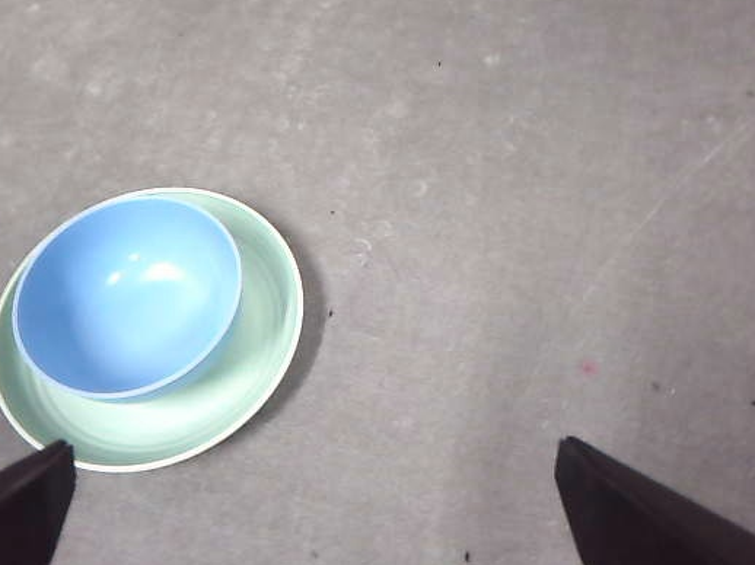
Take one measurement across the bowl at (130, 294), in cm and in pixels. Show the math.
True size ≈ 13.7 cm
Edges: (19, 351), (234, 243)
Size in pixels = √((234 - 19)² + (351 - 243)²) = 241 px
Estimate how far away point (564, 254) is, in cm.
43.2
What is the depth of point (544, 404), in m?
0.385
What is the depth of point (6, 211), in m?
0.499
